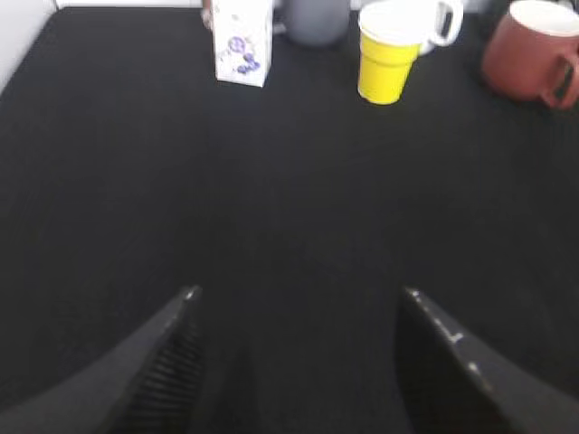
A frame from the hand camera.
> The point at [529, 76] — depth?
about 47.0cm
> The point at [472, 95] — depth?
about 49.4cm
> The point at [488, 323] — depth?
about 30.8cm
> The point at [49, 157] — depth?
about 39.5cm
